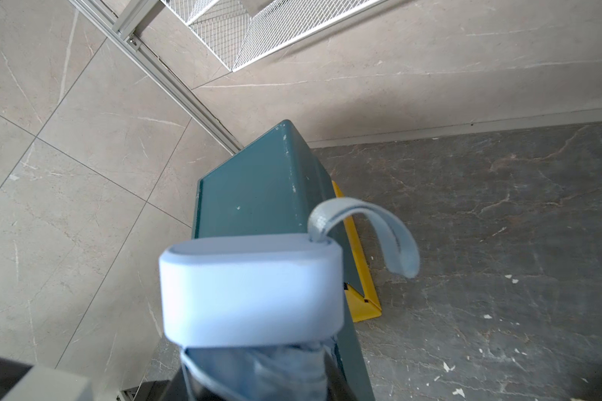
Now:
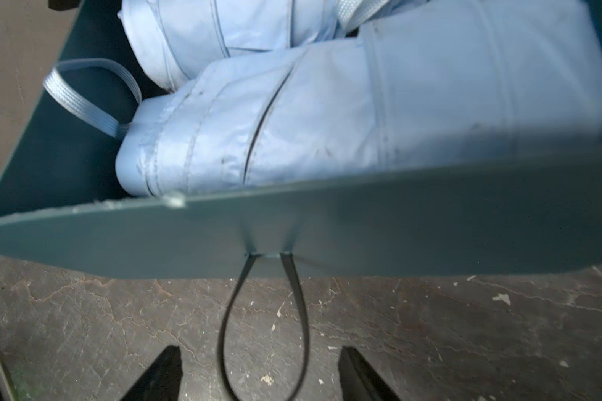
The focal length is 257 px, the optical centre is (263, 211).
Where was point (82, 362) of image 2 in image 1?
out of view
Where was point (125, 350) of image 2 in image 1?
out of view
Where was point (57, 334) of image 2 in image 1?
out of view
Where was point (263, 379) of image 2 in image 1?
out of view
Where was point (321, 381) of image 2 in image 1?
out of view
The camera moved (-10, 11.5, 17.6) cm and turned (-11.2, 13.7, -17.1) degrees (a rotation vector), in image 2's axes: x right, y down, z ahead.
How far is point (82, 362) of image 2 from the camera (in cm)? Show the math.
Match in image 1: out of view, so can't triangulate
Depth ≈ 27.6 cm
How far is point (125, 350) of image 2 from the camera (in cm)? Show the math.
Match in image 1: out of view, so can't triangulate
Depth ≈ 26.8 cm
